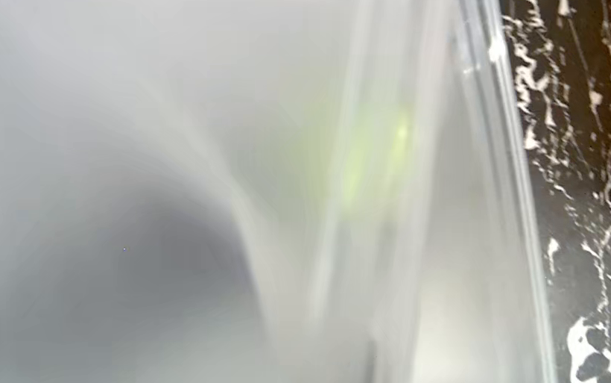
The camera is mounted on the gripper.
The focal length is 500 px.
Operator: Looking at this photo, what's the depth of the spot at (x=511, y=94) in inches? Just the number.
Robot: 7.6
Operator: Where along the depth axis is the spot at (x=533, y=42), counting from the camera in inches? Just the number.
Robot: 7.6
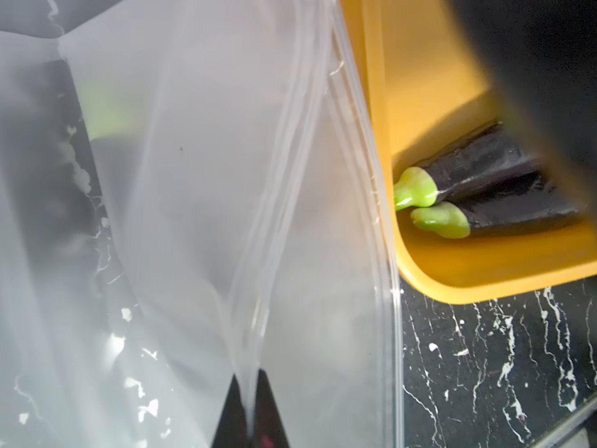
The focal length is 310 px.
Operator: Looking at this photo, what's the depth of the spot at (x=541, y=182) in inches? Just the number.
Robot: 9.2
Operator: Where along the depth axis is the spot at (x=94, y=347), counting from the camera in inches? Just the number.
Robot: 6.3
